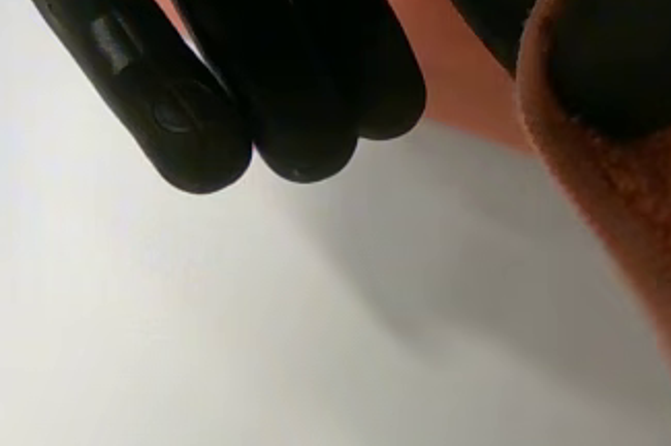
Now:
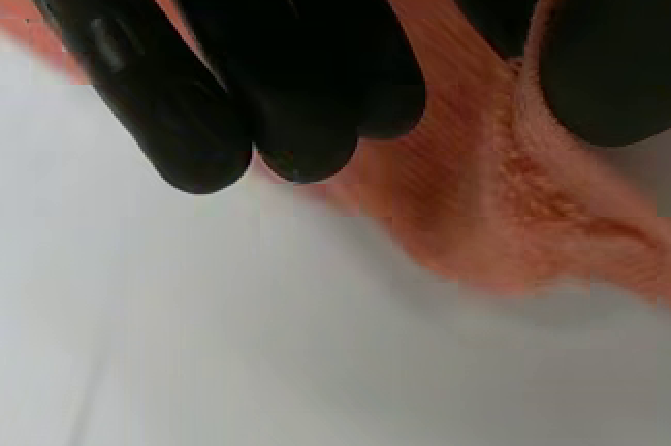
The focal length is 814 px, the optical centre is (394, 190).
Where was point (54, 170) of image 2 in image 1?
[175, 338]
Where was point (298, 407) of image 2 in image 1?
out of view
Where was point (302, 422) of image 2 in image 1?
out of view
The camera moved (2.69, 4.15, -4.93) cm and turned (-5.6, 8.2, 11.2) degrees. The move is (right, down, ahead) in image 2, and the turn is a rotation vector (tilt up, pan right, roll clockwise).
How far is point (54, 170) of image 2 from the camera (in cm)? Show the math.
In image 1: (175, 338)
Lens distortion: small
Without the rotation = (175, 338) rotated by (5.6, -8.2, -11.2) degrees = (76, 315)
Shift in y = 315 - 170 = 145 px
Pixels from centre = 315 - 190 = 125 px
Depth = (focal length * move down - pixels from centre * move ahead) / shift = (814 * 4.15 - 125 * (-4.93)) / 145 = (3378.1 - (-616.25)) / 145 = 3994.35 / 145 = 27.5 cm
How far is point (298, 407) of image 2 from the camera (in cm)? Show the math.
In image 1: out of view, so can't triangulate
Estimated depth: about 21.1 cm
